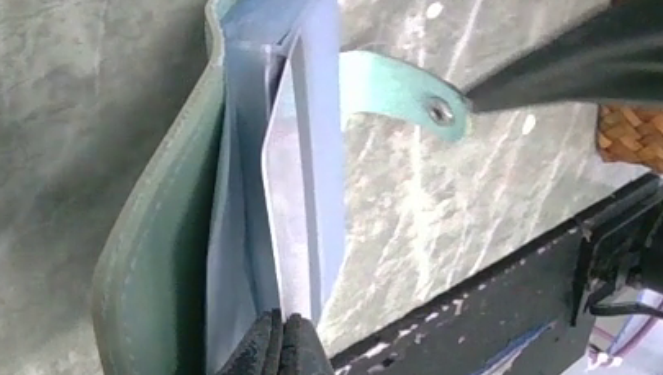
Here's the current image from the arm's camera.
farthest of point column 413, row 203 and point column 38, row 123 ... point column 413, row 203
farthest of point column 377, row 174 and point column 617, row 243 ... point column 617, row 243
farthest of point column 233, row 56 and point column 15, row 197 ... point column 15, row 197
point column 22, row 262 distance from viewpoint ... 17.4 cm
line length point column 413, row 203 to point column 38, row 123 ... 16.6 cm
